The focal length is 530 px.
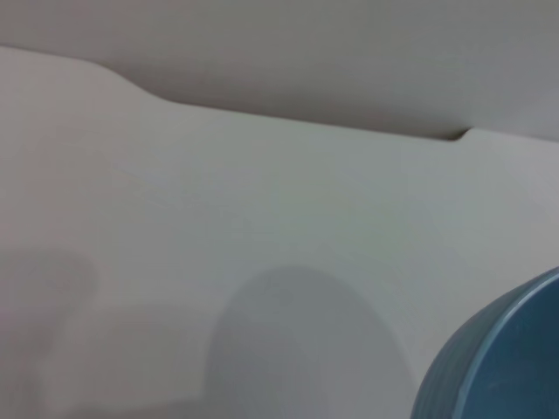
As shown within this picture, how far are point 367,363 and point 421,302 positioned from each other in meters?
0.076

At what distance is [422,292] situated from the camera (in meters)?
0.384

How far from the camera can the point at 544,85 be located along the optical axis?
0.492 metres

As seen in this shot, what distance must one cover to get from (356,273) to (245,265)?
8.5 cm

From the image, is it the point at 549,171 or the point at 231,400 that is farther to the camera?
the point at 549,171

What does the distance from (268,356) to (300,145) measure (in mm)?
170

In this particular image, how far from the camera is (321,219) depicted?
371 mm

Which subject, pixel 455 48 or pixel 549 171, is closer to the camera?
pixel 455 48

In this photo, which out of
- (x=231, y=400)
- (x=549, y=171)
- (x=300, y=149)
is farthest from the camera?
(x=549, y=171)

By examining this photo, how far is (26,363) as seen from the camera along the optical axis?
23.4 cm

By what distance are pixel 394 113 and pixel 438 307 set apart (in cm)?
19.0

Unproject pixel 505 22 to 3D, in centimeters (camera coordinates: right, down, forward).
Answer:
(17.2, -14.1, 40.0)

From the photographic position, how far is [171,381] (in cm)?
26.2

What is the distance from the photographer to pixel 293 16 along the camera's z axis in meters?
0.353

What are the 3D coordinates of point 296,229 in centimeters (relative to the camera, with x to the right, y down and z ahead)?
(1.5, 1.2, 35.4)

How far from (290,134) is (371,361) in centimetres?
17.4

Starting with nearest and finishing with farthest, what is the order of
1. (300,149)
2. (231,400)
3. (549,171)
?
(231,400)
(300,149)
(549,171)

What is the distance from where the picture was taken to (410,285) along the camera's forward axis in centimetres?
38.2

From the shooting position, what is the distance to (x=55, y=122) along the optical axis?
1.006 feet

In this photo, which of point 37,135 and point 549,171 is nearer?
point 37,135

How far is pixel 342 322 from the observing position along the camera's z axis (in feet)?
1.094

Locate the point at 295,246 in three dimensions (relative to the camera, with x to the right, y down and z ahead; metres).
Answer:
(0.014, 0.023, 0.346)

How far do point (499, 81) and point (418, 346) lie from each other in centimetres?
25.5
